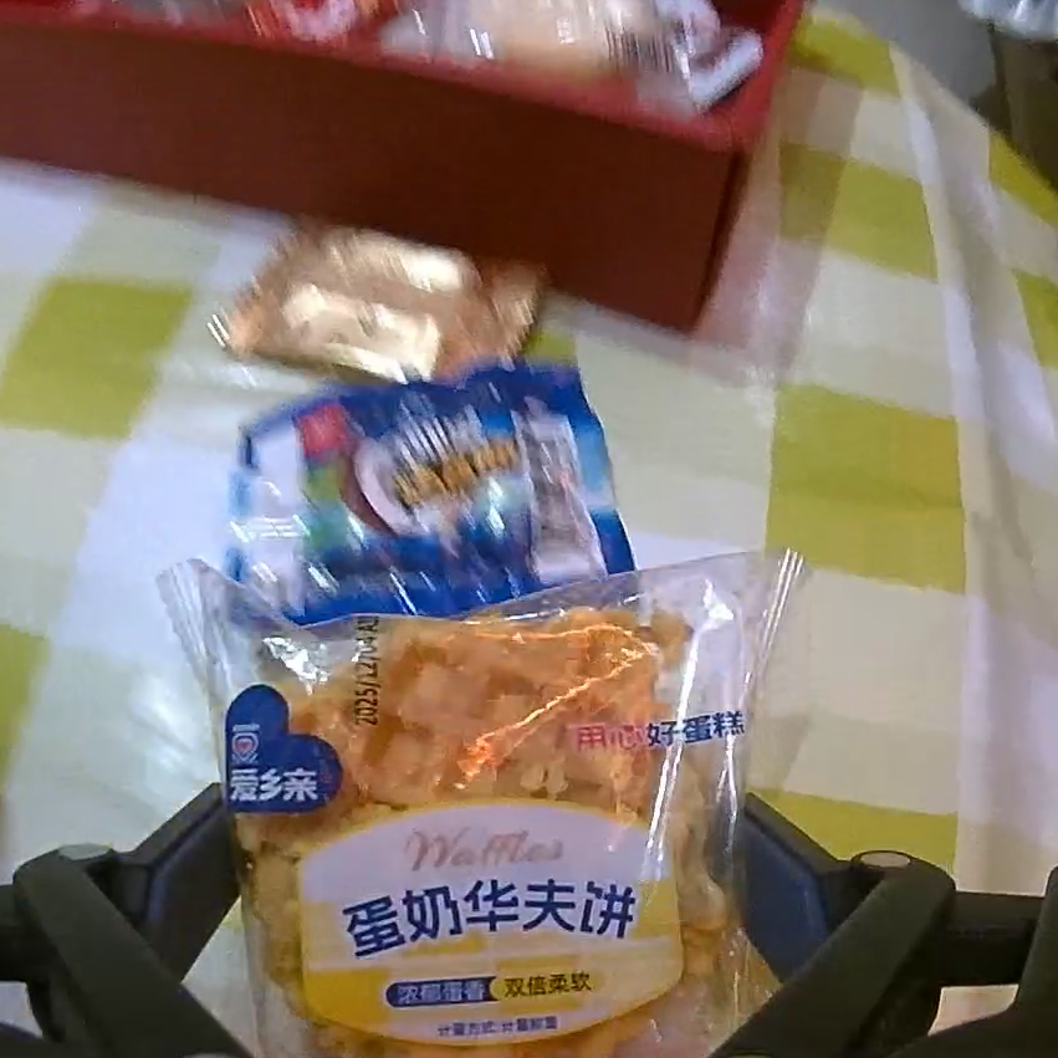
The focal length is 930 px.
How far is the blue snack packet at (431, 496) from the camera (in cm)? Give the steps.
Real size: about 8.9 cm
Edge pixels: (231, 526), (608, 470)
Size in the image = sqrt((608 - 231)^2 + (526 - 470)^2) = 381 px
Distance from the camera = focal length * real size / size in the image = 930 * 8.9 / 381 = 21.7 cm
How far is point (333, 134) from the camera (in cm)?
21.9
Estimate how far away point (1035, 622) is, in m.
0.217
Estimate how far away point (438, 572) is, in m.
0.196
